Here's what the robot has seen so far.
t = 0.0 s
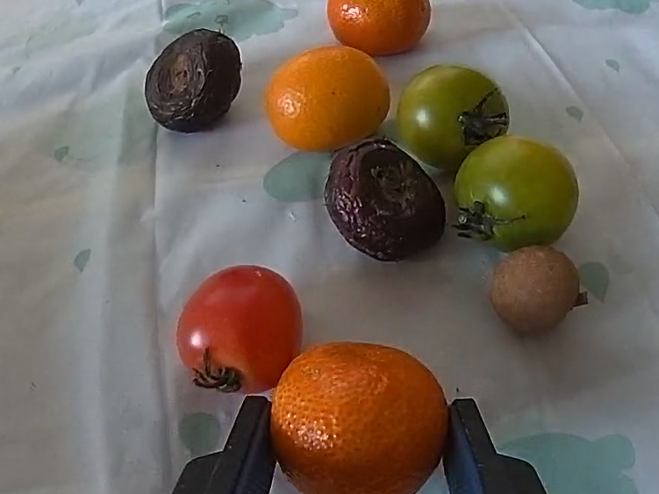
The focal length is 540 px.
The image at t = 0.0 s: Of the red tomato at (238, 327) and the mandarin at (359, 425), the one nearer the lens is the mandarin.
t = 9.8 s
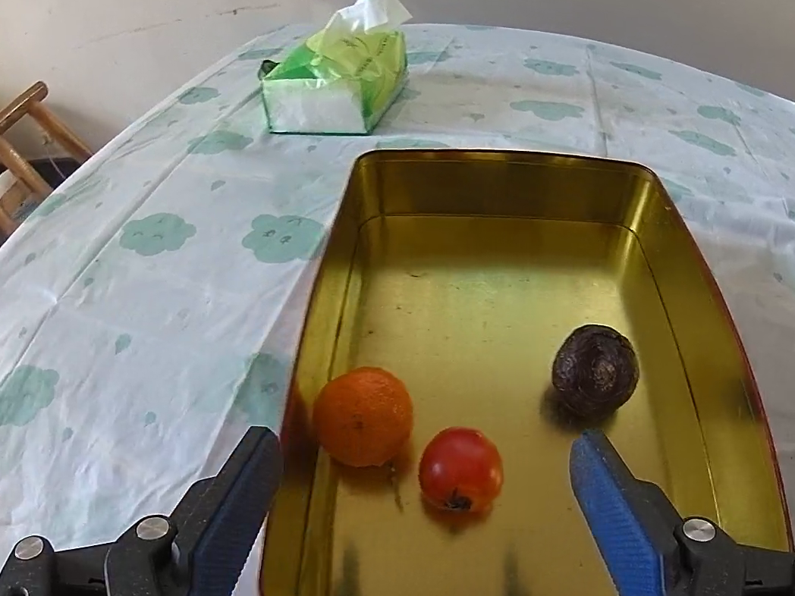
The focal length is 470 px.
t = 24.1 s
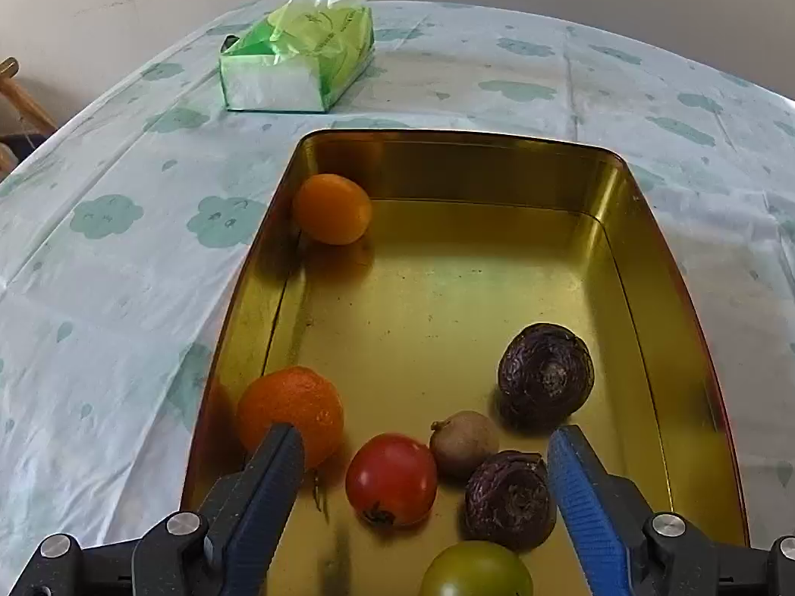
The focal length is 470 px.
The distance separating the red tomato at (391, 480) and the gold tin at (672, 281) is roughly 13.6 cm.
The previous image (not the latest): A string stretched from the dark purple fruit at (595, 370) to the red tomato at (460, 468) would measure 7.2 cm.
